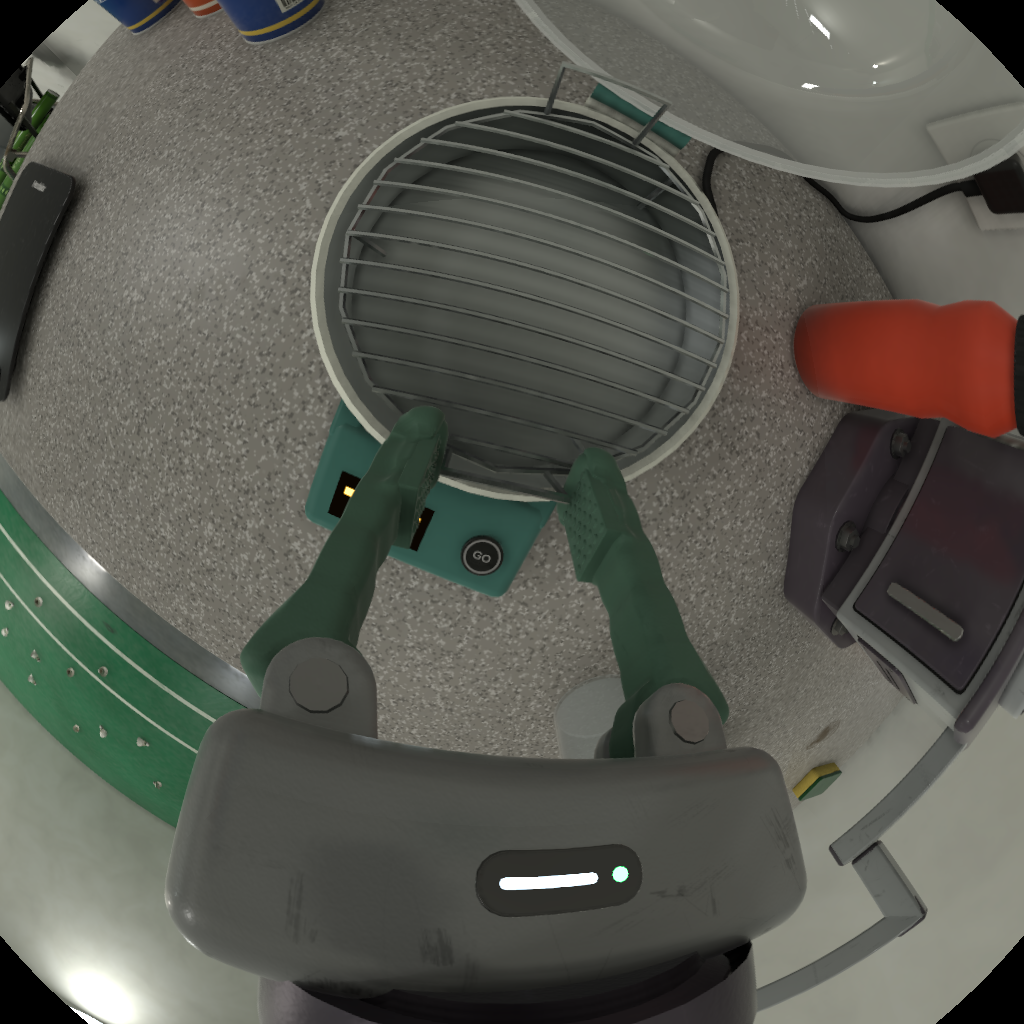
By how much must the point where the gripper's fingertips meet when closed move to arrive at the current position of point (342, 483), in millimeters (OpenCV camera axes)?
(-80, 2, 48)

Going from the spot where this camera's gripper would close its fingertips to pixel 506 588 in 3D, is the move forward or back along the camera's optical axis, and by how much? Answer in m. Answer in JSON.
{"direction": "forward", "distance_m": 0.079}

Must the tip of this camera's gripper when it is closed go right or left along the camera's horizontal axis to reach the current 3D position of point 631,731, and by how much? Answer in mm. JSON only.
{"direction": "right", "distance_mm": 25}

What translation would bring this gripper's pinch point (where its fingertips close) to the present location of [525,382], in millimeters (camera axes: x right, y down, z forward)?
(9, -50, 59)

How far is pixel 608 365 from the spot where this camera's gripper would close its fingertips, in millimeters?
100

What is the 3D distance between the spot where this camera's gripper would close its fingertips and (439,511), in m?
0.07

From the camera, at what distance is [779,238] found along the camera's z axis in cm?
19.9

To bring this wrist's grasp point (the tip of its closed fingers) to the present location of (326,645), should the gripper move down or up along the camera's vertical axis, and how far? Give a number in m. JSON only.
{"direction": "down", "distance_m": 0.037}

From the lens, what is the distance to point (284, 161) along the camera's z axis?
153 mm

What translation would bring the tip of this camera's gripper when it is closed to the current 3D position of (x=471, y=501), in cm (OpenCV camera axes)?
(-1.8, 1.0, 5.9)

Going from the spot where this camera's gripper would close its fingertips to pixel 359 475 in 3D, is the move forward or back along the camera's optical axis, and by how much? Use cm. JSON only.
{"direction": "forward", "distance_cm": 4.8}

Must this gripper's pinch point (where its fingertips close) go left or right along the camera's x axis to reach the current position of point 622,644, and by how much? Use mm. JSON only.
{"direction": "right", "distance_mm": 29}

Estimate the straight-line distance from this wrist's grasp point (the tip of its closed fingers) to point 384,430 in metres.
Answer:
0.06

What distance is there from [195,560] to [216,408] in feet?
0.38

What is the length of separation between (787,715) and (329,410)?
574 millimetres

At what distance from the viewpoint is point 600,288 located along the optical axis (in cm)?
13.6

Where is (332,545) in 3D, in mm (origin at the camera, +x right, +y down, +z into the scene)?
(-36, 7, 75)

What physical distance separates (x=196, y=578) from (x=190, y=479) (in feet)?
0.26

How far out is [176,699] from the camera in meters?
1.34

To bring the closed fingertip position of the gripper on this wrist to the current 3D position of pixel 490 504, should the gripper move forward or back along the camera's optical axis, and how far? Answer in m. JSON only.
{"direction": "forward", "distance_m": 0.060}
